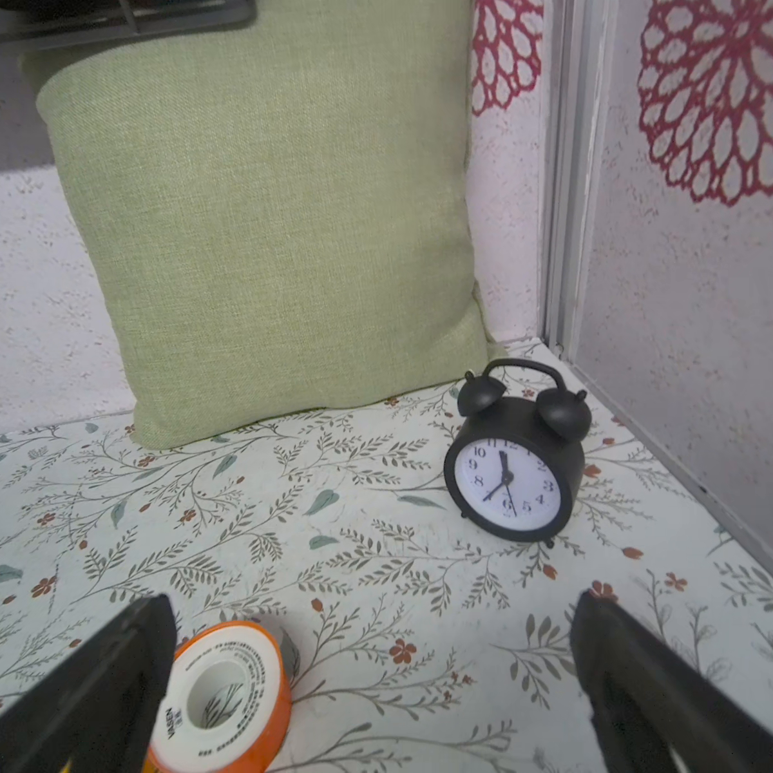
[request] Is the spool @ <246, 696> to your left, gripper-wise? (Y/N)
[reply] Y
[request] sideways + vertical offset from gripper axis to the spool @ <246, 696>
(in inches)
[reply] 2.7 inches left, 6.1 inches down
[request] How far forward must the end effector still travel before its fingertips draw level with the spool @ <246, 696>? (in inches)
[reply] 2.8 inches
